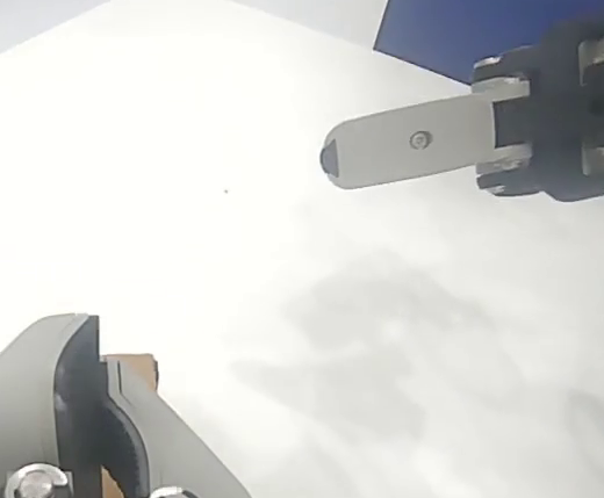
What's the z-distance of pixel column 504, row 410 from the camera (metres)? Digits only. 0.297
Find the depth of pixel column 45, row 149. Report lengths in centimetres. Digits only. 38.0
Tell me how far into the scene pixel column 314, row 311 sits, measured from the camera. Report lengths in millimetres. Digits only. 318
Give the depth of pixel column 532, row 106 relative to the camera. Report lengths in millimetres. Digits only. 184
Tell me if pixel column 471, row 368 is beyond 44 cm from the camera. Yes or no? no
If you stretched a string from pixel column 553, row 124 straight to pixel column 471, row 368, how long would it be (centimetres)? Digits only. 15.9
